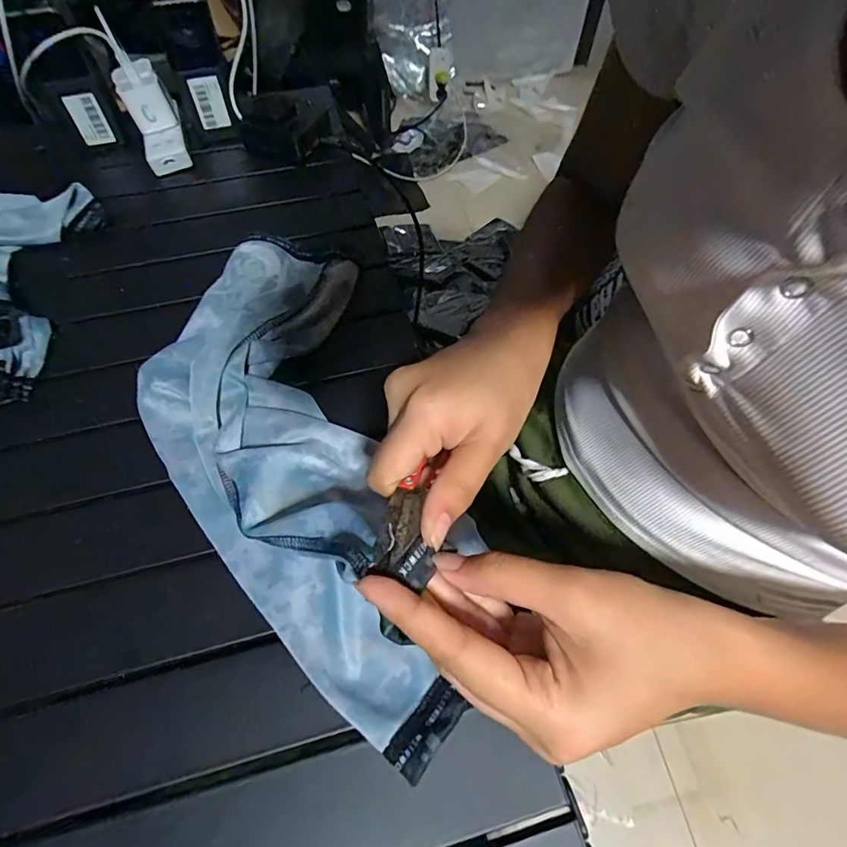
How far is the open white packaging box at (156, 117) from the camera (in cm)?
49.8
